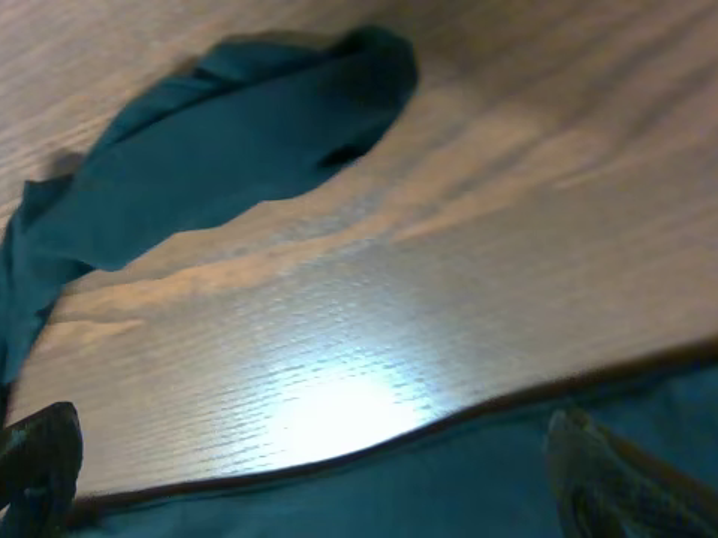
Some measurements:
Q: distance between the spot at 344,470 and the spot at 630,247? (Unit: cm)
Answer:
Roughly 17.0 centimetres in a straight line.
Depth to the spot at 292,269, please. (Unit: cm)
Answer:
Roughly 24.0 centimetres.
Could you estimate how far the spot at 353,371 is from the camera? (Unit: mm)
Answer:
Somewhere near 243 millimetres.
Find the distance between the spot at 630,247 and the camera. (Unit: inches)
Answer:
That's 8.6 inches.
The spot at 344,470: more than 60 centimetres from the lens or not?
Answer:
no
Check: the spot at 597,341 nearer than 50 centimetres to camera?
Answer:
yes
